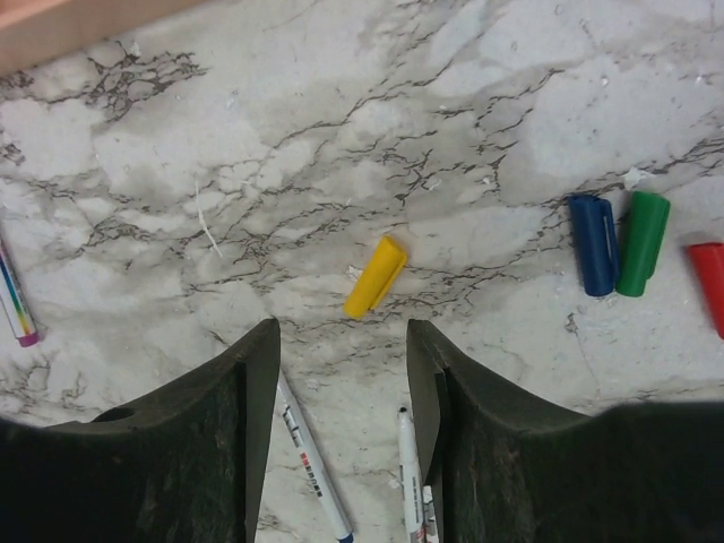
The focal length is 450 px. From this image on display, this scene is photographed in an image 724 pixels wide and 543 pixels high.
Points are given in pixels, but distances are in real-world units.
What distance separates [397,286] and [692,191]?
124 millimetres

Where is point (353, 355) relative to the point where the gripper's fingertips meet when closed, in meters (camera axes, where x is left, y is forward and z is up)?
(-0.001, 0.079, -0.024)

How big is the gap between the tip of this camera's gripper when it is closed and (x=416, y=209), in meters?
0.074

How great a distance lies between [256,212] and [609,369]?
7.06 inches

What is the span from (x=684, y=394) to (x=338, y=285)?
163 millimetres

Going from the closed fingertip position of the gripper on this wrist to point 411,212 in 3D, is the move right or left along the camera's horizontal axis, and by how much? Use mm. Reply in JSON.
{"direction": "right", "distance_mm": 28}

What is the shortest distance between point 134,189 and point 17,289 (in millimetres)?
111

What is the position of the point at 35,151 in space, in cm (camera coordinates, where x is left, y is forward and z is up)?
(17.6, 23.6, 6.6)

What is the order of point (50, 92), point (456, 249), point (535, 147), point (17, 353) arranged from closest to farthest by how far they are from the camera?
point (535, 147) < point (456, 249) < point (50, 92) < point (17, 353)

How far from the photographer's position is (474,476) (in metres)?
0.065

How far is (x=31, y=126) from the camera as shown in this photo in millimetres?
232

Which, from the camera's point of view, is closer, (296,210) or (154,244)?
(296,210)

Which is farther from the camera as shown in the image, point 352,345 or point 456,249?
point 352,345

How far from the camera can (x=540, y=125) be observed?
176 mm

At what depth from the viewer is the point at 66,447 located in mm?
43

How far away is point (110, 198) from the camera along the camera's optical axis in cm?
23.4

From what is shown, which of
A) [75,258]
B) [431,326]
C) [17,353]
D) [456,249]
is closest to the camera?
[431,326]

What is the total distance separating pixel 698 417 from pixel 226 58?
0.700 ft

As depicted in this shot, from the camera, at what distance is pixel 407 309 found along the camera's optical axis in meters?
0.213

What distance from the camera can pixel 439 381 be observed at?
0.300 feet

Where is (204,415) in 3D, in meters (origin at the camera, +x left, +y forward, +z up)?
(0.027, 0.075, -0.024)

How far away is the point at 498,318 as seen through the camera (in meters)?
0.204

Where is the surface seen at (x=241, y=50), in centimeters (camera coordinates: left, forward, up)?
(5.4, 19.4, 9.8)

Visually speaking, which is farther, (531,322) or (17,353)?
(17,353)

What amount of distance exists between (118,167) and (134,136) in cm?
2.0

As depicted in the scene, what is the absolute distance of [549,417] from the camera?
6.7 cm

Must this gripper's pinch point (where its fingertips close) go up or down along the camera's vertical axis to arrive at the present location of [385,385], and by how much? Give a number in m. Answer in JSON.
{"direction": "down", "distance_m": 0.039}
